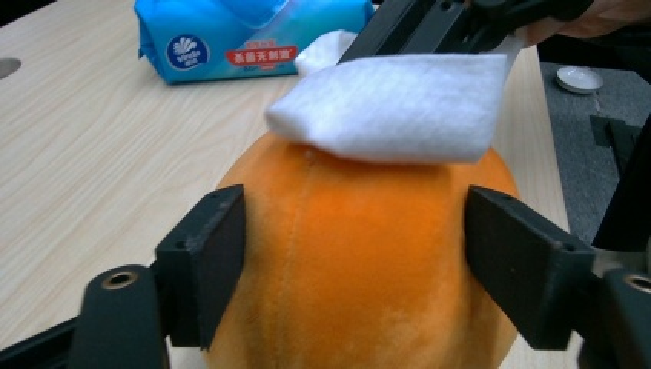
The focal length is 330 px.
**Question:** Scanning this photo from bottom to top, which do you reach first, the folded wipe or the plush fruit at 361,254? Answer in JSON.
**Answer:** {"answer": "the plush fruit"}

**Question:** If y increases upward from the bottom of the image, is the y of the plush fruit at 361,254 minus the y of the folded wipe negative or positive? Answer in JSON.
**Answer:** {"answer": "negative"}

